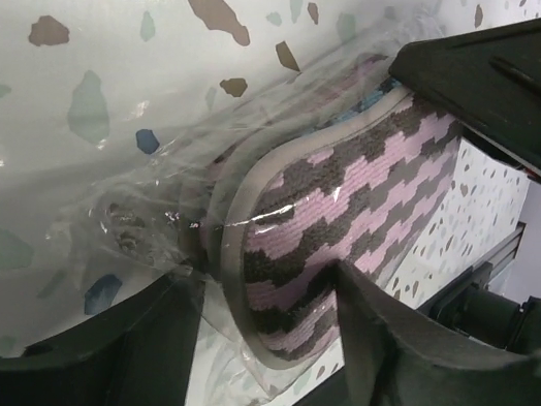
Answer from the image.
If you measured from the camera, would pixel (533, 132) or pixel (465, 279) be closer?
A. pixel (465, 279)
B. pixel (533, 132)
-> B.
How far off is the pack at (346, 207) from pixel (479, 284)?
A. 98 centimetres
B. 49 centimetres
-> B.
Can you see whether pixel (367, 244) or the pack at (346, 207) is farther from the camera?
A. pixel (367, 244)
B. the pack at (346, 207)
-> A.
Is the separation between pixel (479, 284) and the camera under 32 centimetres?
A. Yes
B. No
-> B.
Pixel (402, 384) or pixel (507, 84): which one is nearer the camera?
A. pixel (507, 84)
B. pixel (402, 384)
-> B.
Estimate the distance from the camera to pixel (189, 118).
A. 9 centimetres
B. 23 centimetres
C. 37 centimetres
D. 15 centimetres
-> D.
What distance is there between pixel (402, 384) and pixel (465, 279)?
A. 27 centimetres
B. 50 centimetres
-> B.
Distance between pixel (367, 244) and pixel (533, 132) please
A. 7 centimetres
B. 14 centimetres
-> A.
